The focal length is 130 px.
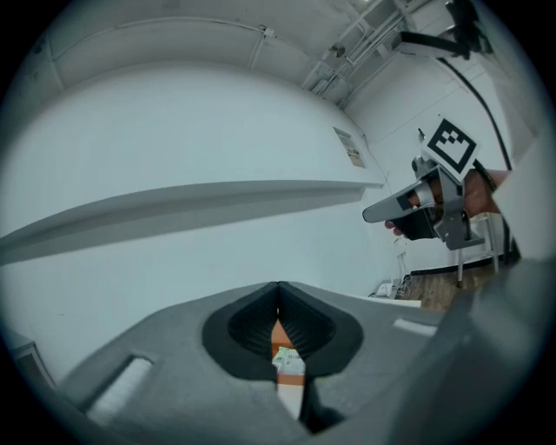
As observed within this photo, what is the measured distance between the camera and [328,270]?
0.86 m

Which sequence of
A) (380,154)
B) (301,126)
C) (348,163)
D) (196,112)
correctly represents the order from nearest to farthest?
1. (196,112)
2. (301,126)
3. (348,163)
4. (380,154)

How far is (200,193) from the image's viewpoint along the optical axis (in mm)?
559

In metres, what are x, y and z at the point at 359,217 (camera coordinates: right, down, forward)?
(0.803, -0.041, 1.187)

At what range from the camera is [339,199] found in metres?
1.10

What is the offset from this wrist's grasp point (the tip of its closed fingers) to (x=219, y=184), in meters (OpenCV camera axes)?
(-0.269, -0.218, 0.429)

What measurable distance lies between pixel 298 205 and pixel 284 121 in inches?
25.27

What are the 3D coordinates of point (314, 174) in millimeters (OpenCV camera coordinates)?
(227, -305, 796)

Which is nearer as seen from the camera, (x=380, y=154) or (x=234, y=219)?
(x=234, y=219)

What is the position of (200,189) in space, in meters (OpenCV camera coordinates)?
(-0.351, -0.144, 0.529)

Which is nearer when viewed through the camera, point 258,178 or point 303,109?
point 258,178

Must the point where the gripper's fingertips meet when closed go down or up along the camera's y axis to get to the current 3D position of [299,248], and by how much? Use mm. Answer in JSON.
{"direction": "down", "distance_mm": 110}

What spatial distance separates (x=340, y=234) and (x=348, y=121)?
184.8cm

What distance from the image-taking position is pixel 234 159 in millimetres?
572

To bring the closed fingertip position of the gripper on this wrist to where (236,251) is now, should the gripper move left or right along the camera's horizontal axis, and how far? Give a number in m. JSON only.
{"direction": "left", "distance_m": 0.219}

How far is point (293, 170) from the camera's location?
721 millimetres

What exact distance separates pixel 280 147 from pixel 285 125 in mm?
259

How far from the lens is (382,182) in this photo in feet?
4.81

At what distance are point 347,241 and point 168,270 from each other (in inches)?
47.38

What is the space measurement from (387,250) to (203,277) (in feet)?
5.84

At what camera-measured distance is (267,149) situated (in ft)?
2.22

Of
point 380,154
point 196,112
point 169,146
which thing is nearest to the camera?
point 169,146

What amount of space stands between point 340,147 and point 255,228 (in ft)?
3.73

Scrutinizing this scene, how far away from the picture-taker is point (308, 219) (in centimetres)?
88.9

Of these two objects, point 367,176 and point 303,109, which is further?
point 367,176

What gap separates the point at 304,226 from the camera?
33.78 inches

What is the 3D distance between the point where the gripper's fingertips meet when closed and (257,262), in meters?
0.59
